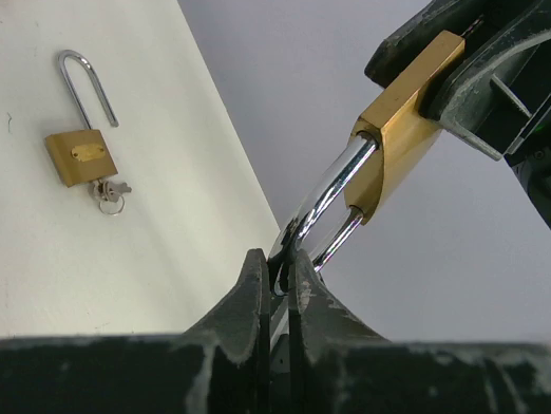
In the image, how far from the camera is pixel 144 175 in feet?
1.453

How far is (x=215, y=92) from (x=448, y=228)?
0.441m

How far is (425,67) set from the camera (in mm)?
135

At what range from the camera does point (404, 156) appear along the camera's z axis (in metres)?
0.159

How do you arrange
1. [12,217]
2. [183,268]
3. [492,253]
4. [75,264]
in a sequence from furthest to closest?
[492,253] → [183,268] → [75,264] → [12,217]

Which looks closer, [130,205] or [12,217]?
[12,217]

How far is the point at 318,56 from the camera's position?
0.654 meters

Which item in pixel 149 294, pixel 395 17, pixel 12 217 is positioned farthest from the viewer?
pixel 395 17

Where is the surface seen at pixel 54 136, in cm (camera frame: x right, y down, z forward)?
(-18.3, -5.8, 34.4)

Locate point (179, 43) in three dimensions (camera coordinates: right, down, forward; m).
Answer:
(-0.137, -0.234, 0.591)

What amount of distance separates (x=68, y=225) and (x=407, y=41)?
30.5 cm

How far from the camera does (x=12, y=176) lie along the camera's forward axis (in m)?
0.314

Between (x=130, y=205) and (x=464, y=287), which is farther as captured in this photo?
(x=464, y=287)

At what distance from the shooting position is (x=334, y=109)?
674 millimetres

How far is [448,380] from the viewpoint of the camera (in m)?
0.032

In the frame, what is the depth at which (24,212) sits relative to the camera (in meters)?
0.314

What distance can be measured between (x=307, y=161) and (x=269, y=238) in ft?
0.509

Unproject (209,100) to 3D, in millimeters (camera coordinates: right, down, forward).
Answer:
(-98, -159, 619)

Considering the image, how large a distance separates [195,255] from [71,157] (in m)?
0.182

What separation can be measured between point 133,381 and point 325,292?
0.073 meters

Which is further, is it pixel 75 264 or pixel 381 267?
pixel 381 267

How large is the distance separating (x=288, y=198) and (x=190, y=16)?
353 mm

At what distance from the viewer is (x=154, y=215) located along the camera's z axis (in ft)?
1.444
